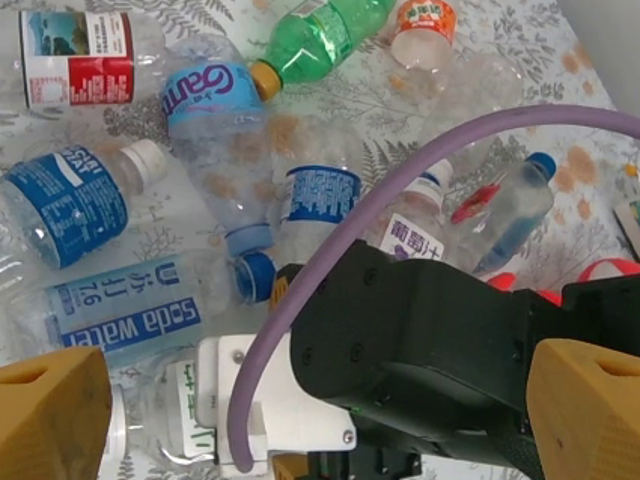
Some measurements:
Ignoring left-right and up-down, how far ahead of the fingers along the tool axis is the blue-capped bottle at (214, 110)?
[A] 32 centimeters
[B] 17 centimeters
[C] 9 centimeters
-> [A] 32 centimeters
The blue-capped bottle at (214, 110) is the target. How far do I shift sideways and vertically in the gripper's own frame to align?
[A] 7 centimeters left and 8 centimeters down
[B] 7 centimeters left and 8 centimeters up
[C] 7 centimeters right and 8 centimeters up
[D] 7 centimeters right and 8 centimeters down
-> [A] 7 centimeters left and 8 centimeters down
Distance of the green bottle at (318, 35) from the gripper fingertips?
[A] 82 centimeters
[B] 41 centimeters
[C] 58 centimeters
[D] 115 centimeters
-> [B] 41 centimeters
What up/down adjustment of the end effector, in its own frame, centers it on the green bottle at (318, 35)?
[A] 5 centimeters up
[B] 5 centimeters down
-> [B] 5 centimeters down
